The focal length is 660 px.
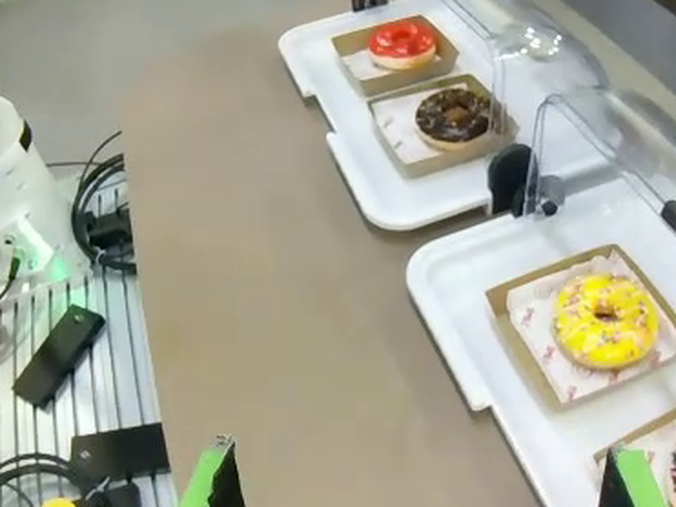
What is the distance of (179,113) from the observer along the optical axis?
2.938 feet

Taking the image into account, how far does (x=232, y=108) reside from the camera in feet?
2.886

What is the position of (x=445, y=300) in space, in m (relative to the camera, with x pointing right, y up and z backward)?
(0.098, -0.042, -0.598)

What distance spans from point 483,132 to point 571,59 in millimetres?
176

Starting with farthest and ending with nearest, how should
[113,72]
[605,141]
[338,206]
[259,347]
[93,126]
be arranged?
[113,72] → [93,126] → [338,206] → [259,347] → [605,141]

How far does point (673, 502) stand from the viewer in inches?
16.68

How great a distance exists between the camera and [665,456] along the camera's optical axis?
0.450 metres

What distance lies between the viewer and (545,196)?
60.6cm

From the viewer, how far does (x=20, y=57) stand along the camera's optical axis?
298.2 centimetres

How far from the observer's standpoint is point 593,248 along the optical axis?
0.584 metres

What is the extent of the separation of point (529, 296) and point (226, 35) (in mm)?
689

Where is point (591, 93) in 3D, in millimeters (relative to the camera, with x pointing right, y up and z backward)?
(205, 132, -504)

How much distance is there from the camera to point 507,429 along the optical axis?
49.6 centimetres

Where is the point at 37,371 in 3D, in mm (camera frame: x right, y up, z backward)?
(-395, -150, -798)

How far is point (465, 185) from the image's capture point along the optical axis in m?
0.693

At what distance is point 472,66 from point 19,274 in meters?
0.708

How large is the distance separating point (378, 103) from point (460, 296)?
11.67 inches

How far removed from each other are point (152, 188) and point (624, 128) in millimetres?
553

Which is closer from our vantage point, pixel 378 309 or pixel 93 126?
pixel 378 309

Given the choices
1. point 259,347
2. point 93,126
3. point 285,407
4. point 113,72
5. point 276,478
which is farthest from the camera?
point 113,72

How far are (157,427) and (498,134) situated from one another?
0.512 metres

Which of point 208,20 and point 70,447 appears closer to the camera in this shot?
point 70,447

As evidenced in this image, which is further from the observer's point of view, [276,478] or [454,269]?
[454,269]
